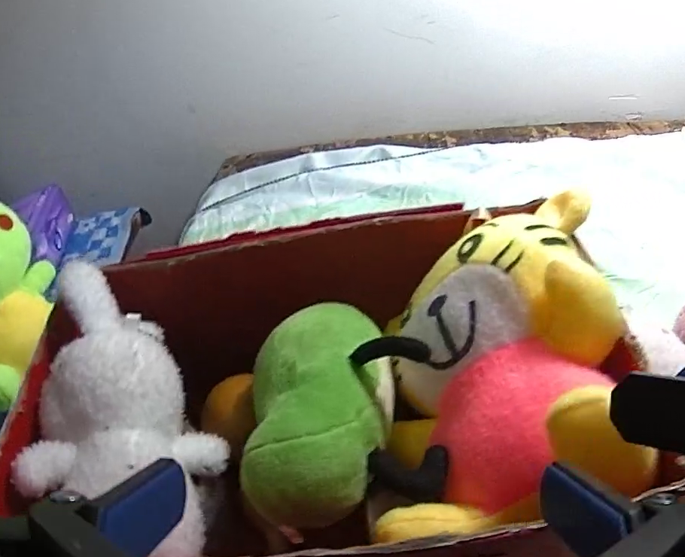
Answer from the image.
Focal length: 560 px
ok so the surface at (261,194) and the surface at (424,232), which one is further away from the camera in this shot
The surface at (261,194)
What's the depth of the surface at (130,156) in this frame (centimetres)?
About 75.6 centimetres
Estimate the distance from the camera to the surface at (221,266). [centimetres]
About 32.8 centimetres
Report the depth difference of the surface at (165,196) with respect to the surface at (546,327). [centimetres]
About 56.4 centimetres
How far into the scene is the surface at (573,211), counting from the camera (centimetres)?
About 26.4 centimetres
